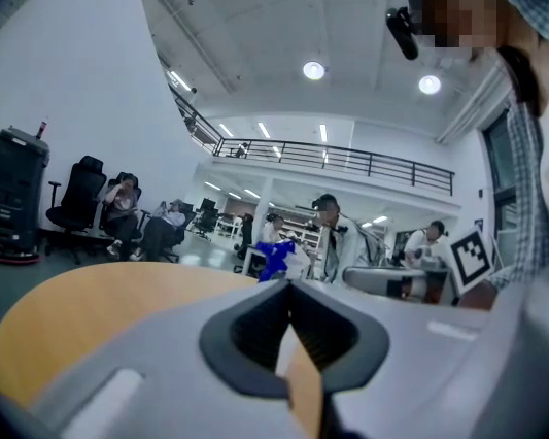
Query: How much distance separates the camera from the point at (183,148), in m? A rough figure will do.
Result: 2.12 metres.
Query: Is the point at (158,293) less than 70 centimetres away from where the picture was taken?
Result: yes
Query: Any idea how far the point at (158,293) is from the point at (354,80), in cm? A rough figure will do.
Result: About 465 centimetres, straight-line.
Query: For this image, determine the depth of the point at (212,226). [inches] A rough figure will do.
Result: Looks like 160 inches.
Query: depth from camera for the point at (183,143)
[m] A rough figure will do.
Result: Approximately 2.09 metres.
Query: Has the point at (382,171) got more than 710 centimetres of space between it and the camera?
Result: no
